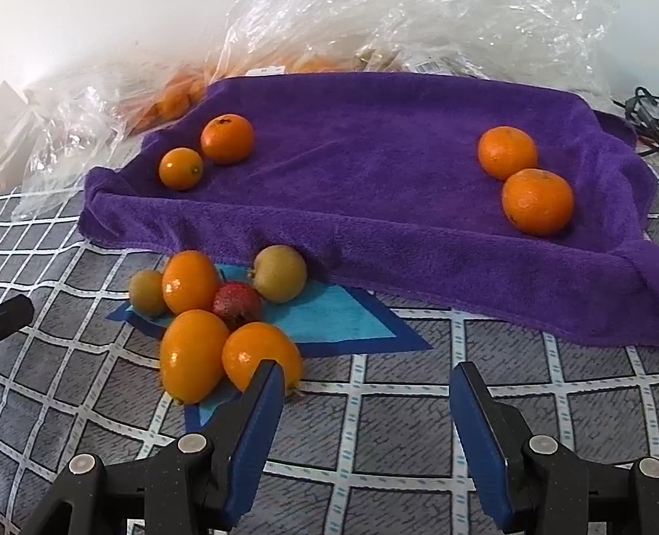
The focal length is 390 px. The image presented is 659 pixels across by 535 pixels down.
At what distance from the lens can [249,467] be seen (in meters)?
0.078

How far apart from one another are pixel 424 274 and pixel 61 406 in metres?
0.199

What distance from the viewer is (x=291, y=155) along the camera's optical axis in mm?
284

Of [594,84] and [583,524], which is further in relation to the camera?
[594,84]

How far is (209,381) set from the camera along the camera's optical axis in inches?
5.87

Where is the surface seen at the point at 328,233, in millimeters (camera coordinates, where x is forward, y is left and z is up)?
(172, 0, 15)

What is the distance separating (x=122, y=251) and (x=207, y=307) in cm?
11.4

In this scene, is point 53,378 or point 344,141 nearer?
point 53,378

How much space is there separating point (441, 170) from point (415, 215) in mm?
51

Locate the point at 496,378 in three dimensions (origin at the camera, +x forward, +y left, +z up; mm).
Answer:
(144, -68, -46)

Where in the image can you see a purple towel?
(390, 183)

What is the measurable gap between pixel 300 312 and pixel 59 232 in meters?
0.249

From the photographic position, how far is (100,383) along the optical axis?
164 millimetres

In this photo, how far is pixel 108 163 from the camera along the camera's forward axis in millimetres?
321

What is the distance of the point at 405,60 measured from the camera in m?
0.318

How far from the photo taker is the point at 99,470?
65 mm

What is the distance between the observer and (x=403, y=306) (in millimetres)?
177

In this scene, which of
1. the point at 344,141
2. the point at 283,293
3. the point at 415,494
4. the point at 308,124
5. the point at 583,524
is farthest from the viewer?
the point at 308,124
